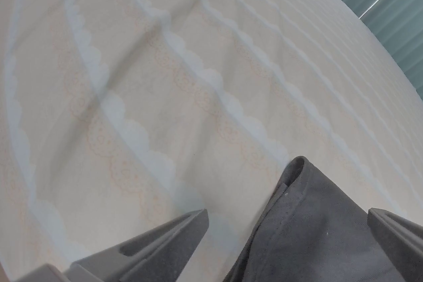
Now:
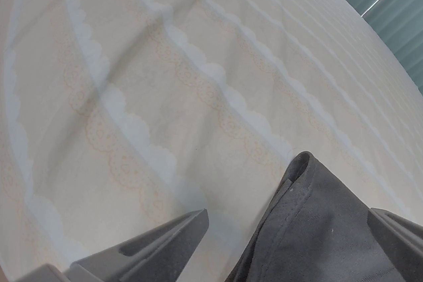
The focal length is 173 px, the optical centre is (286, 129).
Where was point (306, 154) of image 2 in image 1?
[301, 158]
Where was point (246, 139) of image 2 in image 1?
[242, 144]
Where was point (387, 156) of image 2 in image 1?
[383, 159]
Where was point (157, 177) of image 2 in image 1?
[157, 181]
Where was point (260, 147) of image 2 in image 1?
[257, 152]
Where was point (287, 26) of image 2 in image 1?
[284, 30]
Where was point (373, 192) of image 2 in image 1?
[369, 195]
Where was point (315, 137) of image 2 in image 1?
[311, 141]
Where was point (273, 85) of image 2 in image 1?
[269, 90]
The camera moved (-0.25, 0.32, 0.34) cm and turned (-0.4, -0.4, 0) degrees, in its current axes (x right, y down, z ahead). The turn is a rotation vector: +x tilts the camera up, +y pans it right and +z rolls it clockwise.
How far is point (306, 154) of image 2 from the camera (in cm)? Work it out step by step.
Match in image 1: (301, 158)
Lens distortion: small
Without the rotation = (301, 158) rotated by (0.4, 0.4, 0) degrees = (302, 157)
Parallax in x = 302 - 306 = -4 px, too small to triangulate
Depth ≈ 15.3 cm
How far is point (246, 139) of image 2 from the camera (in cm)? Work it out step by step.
Match in image 1: (242, 144)
Lens distortion: small
Without the rotation = (242, 144) rotated by (0.4, 0.4, 0) degrees = (243, 143)
Parallax in y = 143 - 139 = 4 px, too small to triangulate
Depth ≈ 13.2 cm
